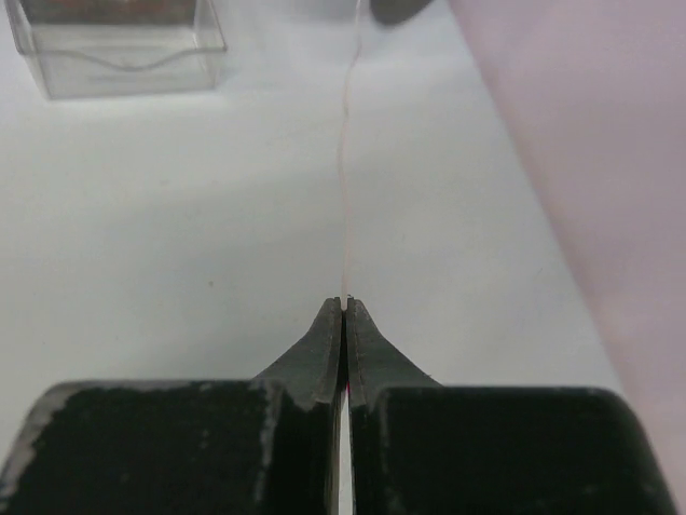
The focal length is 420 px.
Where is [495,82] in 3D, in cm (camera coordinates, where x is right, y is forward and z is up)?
(21.6, 59.5, 24.9)

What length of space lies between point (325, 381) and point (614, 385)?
0.613 metres

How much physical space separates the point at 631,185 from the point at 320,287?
1.231 ft

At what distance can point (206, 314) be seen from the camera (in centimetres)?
38.0

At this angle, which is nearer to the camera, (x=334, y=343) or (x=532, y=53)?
(x=334, y=343)

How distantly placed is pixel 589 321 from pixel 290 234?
423mm

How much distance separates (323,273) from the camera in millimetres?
435

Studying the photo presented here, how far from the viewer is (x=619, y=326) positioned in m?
0.535

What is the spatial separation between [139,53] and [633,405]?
0.719 metres

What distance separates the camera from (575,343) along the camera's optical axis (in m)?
0.544

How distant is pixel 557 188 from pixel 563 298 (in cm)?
14.7

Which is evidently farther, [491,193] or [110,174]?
[491,193]

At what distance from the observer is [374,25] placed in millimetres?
558

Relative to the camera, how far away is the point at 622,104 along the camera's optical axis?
1.524 feet

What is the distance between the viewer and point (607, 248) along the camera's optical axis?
52.1 cm

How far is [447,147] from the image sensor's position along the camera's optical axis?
549 mm

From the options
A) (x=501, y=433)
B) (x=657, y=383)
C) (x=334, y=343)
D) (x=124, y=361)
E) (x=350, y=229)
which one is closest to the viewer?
(x=501, y=433)

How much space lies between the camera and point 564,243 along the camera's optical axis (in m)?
0.569

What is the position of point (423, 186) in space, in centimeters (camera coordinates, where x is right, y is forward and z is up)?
(9.8, 51.7, 8.8)

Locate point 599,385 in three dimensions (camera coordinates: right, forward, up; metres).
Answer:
(0.332, 0.540, -0.166)

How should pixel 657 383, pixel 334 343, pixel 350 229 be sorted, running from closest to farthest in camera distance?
pixel 334 343 < pixel 350 229 < pixel 657 383

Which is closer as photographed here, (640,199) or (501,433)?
(501,433)

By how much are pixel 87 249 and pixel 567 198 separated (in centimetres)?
55.0
